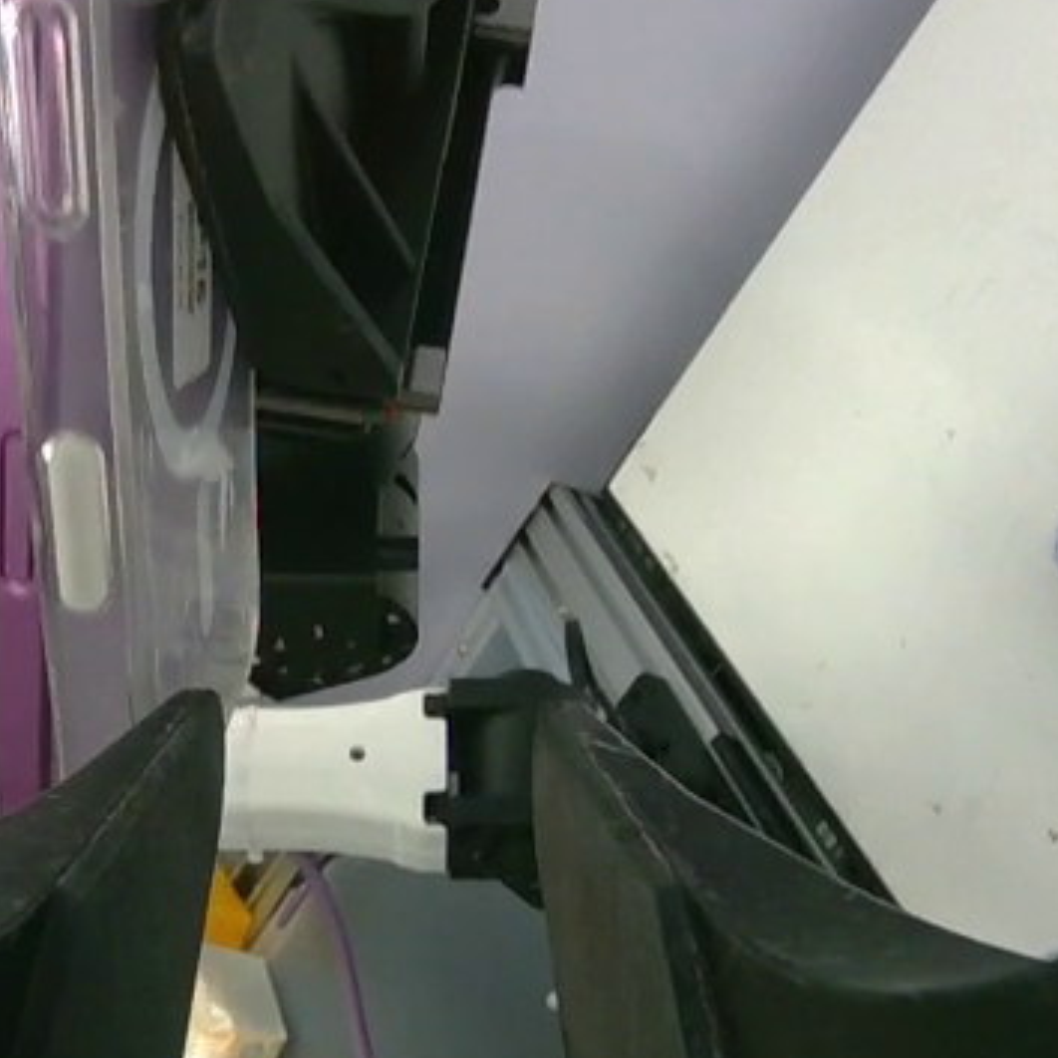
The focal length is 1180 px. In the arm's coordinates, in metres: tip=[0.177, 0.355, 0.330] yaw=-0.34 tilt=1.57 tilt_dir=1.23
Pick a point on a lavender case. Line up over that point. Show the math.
Lavender case: at (130, 375)
Spot straight below the gripper: (377, 720)
Error right in the picture ~ 0.025 m (as if seen from straight overhead; perspective puts the point's pixel left of the landing spot)
Error up in the picture ~ 0.013 m
Picture right, in the arm's axes = (cos(yaw), sin(yaw)) = (cos(-0.34), sin(-0.34)) = (0.943, -0.333)
Picture up, in the arm's axes = (-sin(yaw), cos(yaw)) = (0.333, 0.943)
Move = error right * picture right + error up * picture up = 0.025 * (0.943, -0.333) + 0.013 * (0.333, 0.943) = (0.028, 0.004) m
Target = tip + move = (0.177, 0.355) + (0.028, 0.004) = (0.205, 0.359) m
Distance to move = sqrt(0.028**2 + 0.004**2) = 0.028 m
Lined up to begin with (within 0.02 m)? 0.028 >= 0.02, so no
